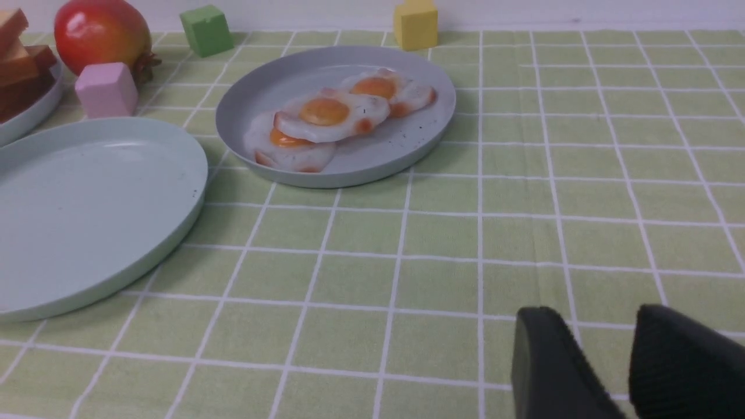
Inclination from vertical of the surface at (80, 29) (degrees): 39 deg
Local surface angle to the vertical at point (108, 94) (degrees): 1 deg
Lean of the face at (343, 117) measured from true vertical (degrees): 88 deg
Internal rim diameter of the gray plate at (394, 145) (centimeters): 17.8cm
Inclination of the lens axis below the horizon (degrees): 42 deg
